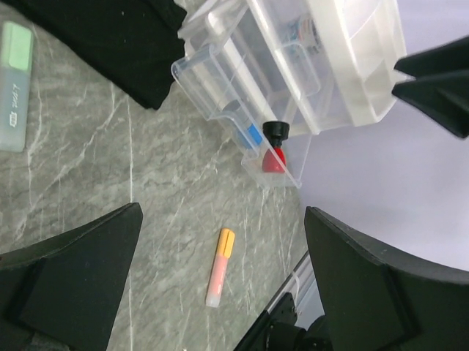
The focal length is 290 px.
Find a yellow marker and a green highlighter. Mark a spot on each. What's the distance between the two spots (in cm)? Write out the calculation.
Yellow marker: at (227, 235), depth ≈ 45.4 cm
Green highlighter: at (17, 36), depth ≈ 25.4 cm
Difference across the image ≈ 28.6 cm
Depth difference = 45.4 - 25.4 = 20.0 cm
Distance = √(difference across the image² + depth difference²) = √(28.6² + 20.0²) = 34.9 cm
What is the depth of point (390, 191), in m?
0.61
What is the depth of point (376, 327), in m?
0.07
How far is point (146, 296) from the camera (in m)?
0.35
